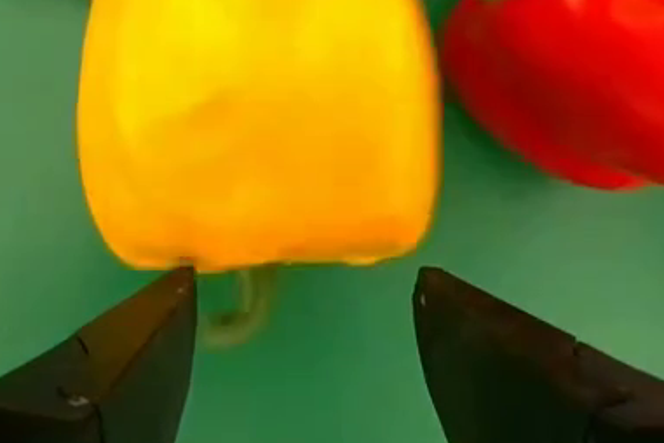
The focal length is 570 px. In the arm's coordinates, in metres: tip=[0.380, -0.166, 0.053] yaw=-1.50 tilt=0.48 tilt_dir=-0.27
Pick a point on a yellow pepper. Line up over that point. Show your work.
Yellow pepper: at (258, 109)
Going straight down, the gripper lands at: (254, 283)
Gap right in the picture ~ -0.012 m
Gap up in the picture ~ 0.034 m
Picture right, in the arm's axes = (cos(yaw), sin(yaw)) = (cos(-1.50), sin(-1.50)) = (0.071, -0.997)
Picture up, in the arm's axes = (-sin(yaw), cos(yaw)) = (0.997, 0.071)
Move = gap right * picture right + gap up * picture up = -0.012 * (0.071, -0.997) + 0.034 * (0.997, 0.071) = (0.033, 0.014) m
New position = tip + move = (0.380, -0.166) + (0.033, 0.014) = (0.413, -0.152) m
Length of the move = sqrt(0.033**2 + 0.014**2) = 0.036 m
Lined up before moving (within 0.02 m)? 0.036 >= 0.02, so no
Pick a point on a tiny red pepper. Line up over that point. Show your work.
Tiny red pepper: at (626, 25)
Going straight down, the gripper lands at: (254, 283)
Gap right in the picture ~ 0.071 m
Gap up in the picture ~ 0.058 m
Picture right, in the arm's axes = (cos(yaw), sin(yaw)) = (cos(-1.50), sin(-1.50)) = (0.071, -0.997)
Picture up, in the arm's axes = (-sin(yaw), cos(yaw)) = (0.997, 0.071)
Move = gap right * picture right + gap up * picture up = 0.071 * (0.071, -0.997) + 0.058 * (0.997, 0.071) = (0.063, -0.067) m
New position = tip + move = (0.380, -0.166) + (0.063, -0.067) = (0.443, -0.233) m
Length of the move = sqrt(0.063**2 + (-0.067)**2) = 0.092 m
Lined up before moving (within 0.02 m)? 0.092 >= 0.02, so no
